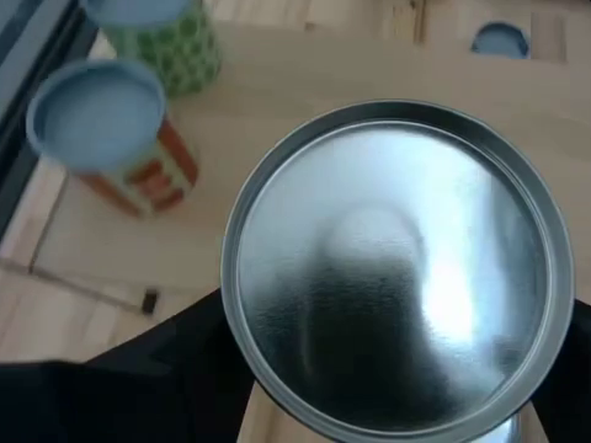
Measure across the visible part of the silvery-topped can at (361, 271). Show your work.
Actual size ≈ 6.5 cm
Edges: (222, 271), (571, 271)
Size in the image = 571 - 222 = 349 px
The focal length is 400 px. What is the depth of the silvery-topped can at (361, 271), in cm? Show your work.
Distance = focal length · actual size / size in the image = 400 · 6.5 / 349 = 7.4 cm
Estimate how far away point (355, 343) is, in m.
0.074
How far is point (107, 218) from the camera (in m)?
0.232
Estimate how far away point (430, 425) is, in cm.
6.9
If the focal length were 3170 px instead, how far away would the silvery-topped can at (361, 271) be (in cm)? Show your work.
Distance = focal length · actual size / size in the image = 3170 · 6.5 / 349 = 59.0 cm
